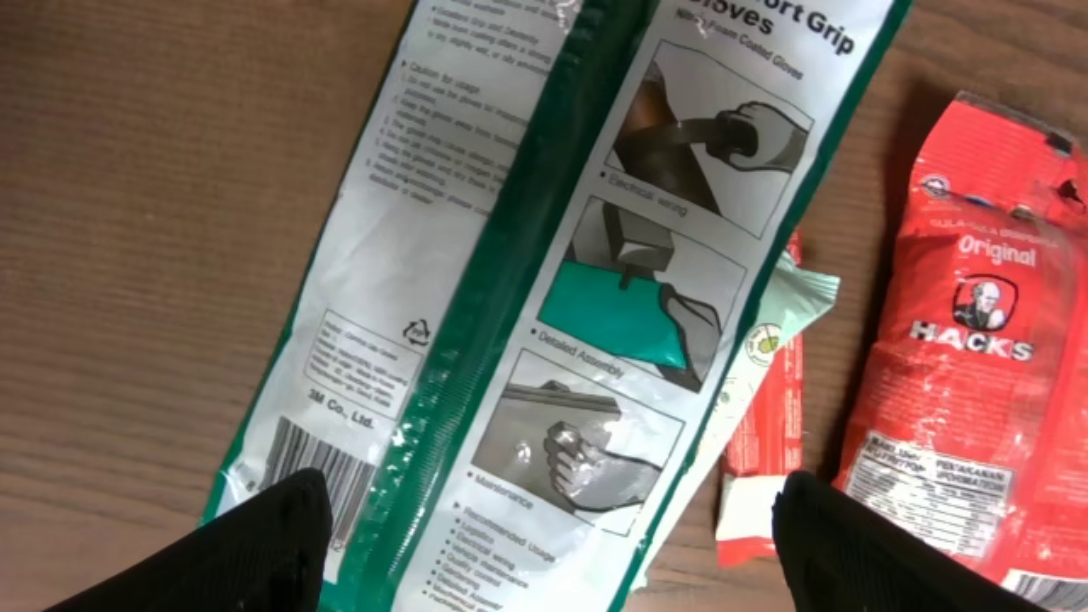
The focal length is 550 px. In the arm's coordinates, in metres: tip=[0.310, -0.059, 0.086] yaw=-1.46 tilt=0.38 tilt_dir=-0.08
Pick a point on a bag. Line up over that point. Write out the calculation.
Bag: pixel (497, 425)
Spot straight below the gripper: (528, 411)
Offset right in the picture ≈ -0.009 m
Offset up in the picture ≈ -0.004 m
Picture right, in the arm's axes = (cos(yaw), sin(yaw)) = (cos(-1.46), sin(-1.46)) = (0.111, -0.994)
Picture up, in the arm's axes = (-sin(yaw), cos(yaw)) = (0.994, 0.111)
Move = offset right × picture right + offset up × picture up = -0.009 × (0.111, -0.994) + (-0.004) × (0.994, 0.111) = (-0.005, 0.009) m
New position = tip + move = (0.310, -0.059) + (-0.005, 0.009) = (0.305, -0.050) m
Length of the move = √((-0.005)² + 0.009²) = 0.010 m
Lined up already (within 0.02 m)? 0.010 < 0.02, so yes
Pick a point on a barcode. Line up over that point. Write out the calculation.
Barcode: pixel (300, 451)
Spot straight below the gripper: (528, 411)
Offset right in the picture ≈ -0.068 m
Offset up in the picture ≈ -0.017 m
Picture right, in the arm's axes = (cos(yaw), sin(yaw)) = (cos(-1.46), sin(-1.46)) = (0.111, -0.994)
Picture up, in the arm's axes = (-sin(yaw), cos(yaw)) = (0.994, 0.111)
Move = offset right × picture right + offset up × picture up = -0.068 × (0.111, -0.994) + (-0.017) × (0.994, 0.111) = (-0.024, 0.066) m
New position = tip + move = (0.310, -0.059) + (-0.024, 0.066) = (0.286, 0.007) m
Length of the move = √((-0.024)² + 0.066²) = 0.070 m
Lined up already (within 0.02 m)? 0.070 ≥ 0.02, so no
